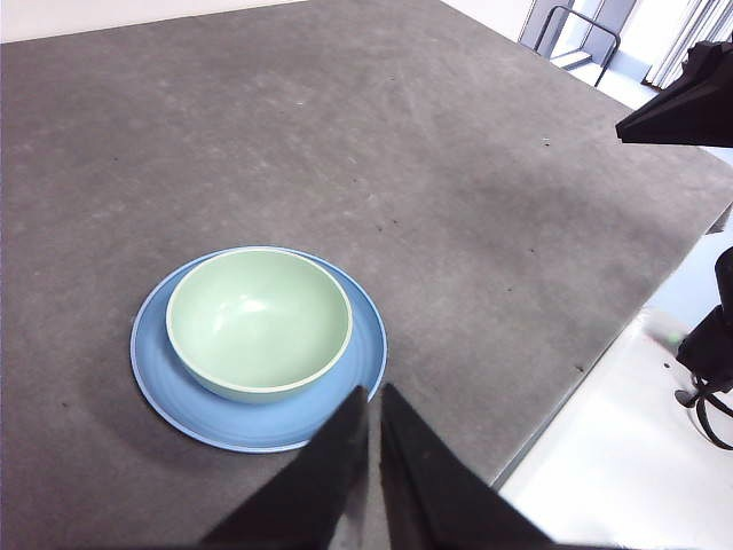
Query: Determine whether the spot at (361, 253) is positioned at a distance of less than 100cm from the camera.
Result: Yes
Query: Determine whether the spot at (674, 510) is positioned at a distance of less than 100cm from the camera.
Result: Yes
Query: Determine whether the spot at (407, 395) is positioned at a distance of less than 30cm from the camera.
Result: No
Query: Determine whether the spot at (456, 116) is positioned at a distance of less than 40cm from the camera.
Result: No
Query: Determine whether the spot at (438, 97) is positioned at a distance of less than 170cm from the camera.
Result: Yes
